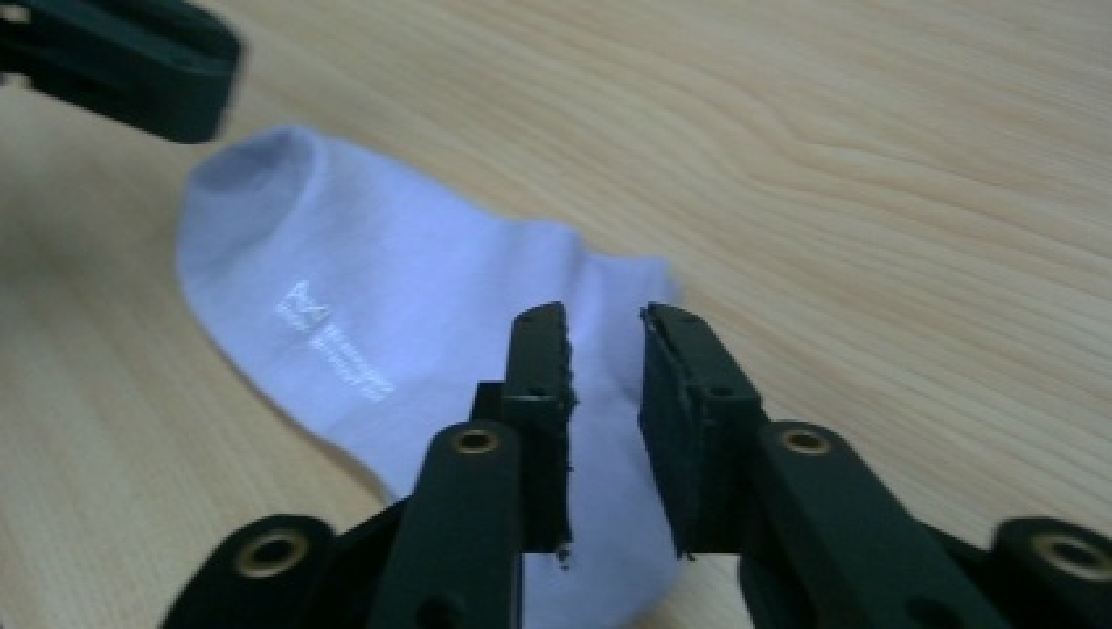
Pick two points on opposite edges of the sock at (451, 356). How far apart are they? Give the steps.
Real span ≈ 8.3 cm
Edges: (359, 460), (565, 229)
Apparent span = √((565 − 359)² + (460 − 229)²) = 310 px
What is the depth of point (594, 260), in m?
0.165
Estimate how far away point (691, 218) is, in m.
0.177
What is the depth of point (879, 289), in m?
0.157
